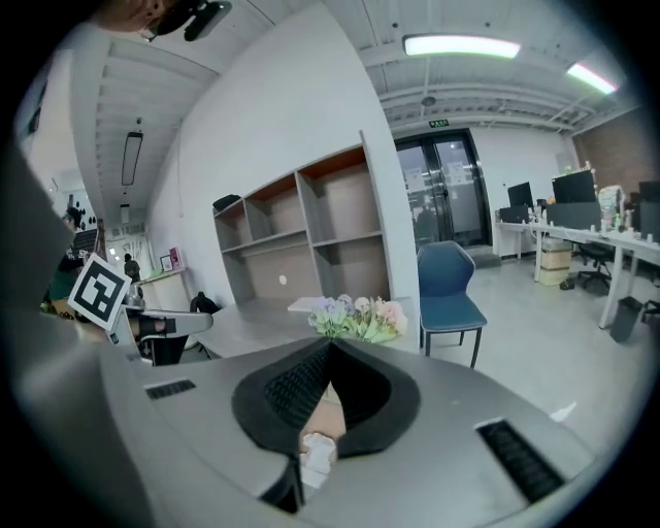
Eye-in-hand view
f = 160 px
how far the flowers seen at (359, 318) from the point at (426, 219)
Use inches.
118.3 inches
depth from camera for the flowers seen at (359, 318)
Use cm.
43.2 centimeters
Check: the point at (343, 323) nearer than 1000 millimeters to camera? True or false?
True
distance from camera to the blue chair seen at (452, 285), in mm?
951 millimeters
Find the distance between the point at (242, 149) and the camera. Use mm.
718 millimeters
